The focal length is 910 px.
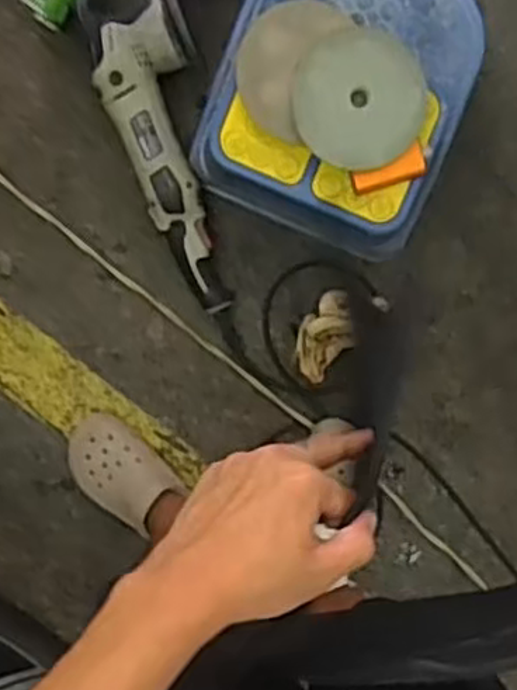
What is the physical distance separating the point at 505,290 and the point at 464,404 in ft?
0.55

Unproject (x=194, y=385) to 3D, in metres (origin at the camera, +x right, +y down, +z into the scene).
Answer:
(-0.091, 0.062, 1.296)

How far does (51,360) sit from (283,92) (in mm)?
518

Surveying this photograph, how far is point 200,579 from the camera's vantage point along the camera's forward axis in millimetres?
435

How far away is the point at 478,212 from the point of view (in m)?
1.28

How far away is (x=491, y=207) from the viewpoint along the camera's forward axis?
127.7 cm

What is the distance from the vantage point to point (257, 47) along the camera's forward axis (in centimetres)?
102.6

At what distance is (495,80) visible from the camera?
126.6cm

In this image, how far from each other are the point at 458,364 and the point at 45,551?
657mm

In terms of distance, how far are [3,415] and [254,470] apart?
908mm

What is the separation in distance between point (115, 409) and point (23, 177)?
1.104 feet

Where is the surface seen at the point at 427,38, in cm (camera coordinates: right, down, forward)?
(20.6, -36.5, 116.6)

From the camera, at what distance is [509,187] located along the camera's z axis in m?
1.27

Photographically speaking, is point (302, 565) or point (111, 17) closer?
point (302, 565)

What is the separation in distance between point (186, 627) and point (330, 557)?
8.6 centimetres

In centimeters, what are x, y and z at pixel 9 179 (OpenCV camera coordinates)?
(-33.7, -21.7, 128.1)

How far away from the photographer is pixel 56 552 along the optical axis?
1302 mm

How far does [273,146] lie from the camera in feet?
3.45

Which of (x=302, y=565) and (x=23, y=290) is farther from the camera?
(x=23, y=290)

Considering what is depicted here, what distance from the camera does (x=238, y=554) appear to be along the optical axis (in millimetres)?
449
